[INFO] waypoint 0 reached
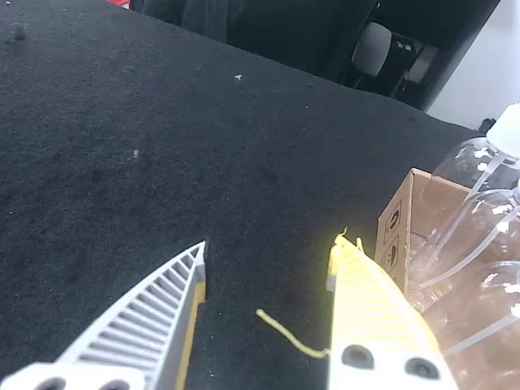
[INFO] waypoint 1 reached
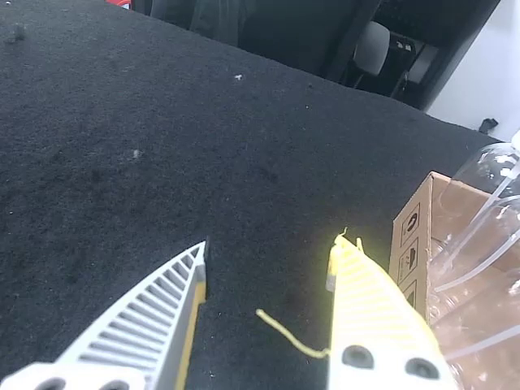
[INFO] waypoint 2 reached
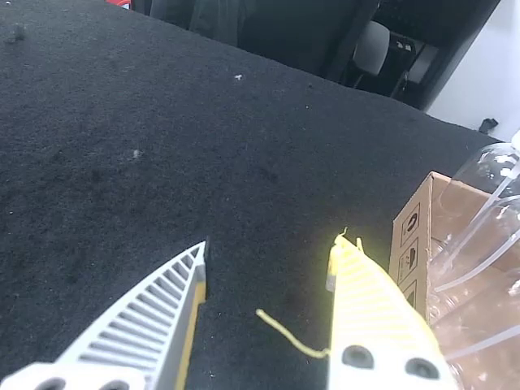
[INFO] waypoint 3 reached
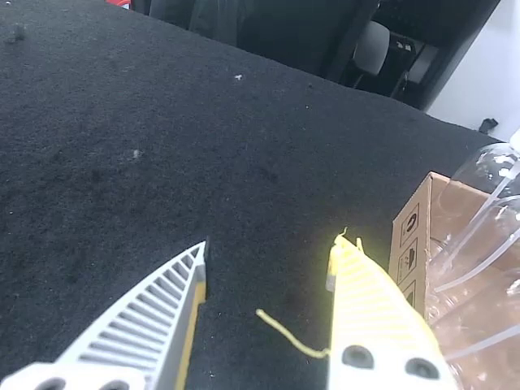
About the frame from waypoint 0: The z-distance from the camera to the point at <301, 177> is 372 mm.
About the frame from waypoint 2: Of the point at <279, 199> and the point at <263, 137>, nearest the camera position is the point at <279, 199>.
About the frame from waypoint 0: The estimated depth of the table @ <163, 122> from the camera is 386 mm.
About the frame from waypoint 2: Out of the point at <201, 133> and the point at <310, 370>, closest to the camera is the point at <310, 370>.
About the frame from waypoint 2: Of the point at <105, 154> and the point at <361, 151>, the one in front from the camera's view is the point at <105, 154>.
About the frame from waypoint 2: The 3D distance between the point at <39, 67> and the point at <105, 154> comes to 142 mm.
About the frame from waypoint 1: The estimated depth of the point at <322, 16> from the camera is 611 mm.
